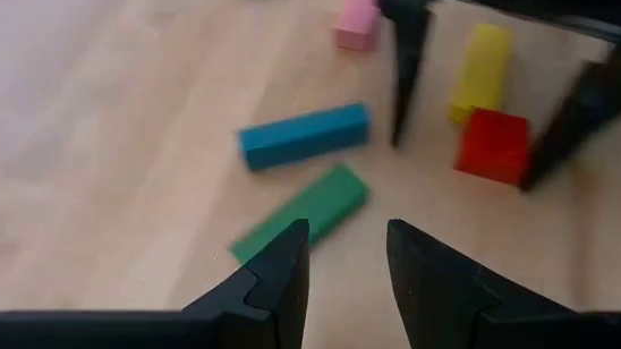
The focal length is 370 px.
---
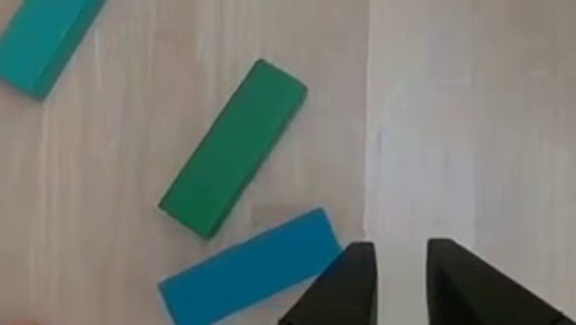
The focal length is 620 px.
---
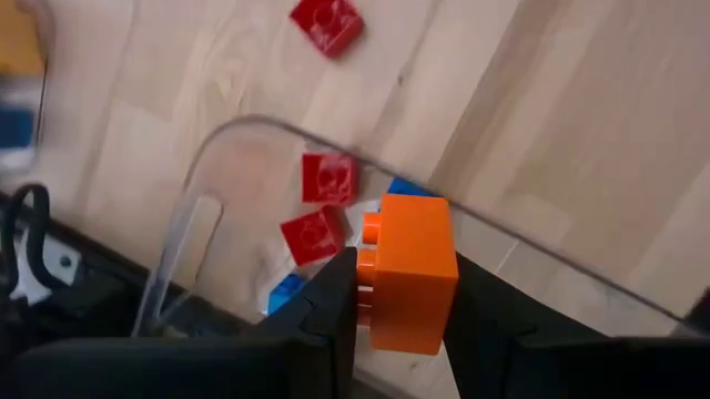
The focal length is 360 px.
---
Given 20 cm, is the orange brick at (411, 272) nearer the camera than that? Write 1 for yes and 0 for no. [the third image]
1
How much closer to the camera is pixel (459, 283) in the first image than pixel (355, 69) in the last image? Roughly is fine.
17 cm
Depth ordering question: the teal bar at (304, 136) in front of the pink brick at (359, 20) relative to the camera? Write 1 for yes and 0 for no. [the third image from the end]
1
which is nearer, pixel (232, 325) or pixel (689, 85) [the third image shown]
pixel (689, 85)
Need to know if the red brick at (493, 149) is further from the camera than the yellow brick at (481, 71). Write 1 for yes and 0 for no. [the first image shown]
0
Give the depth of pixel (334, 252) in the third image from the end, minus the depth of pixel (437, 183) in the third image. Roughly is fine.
-5 cm
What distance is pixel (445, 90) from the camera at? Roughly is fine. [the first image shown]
about 24 cm
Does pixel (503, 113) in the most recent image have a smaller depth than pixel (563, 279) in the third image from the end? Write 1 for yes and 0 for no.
0
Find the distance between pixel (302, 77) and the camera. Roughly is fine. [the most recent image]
about 24 cm
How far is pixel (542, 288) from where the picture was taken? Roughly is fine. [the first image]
about 18 cm
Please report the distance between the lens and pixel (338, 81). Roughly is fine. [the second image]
about 27 cm
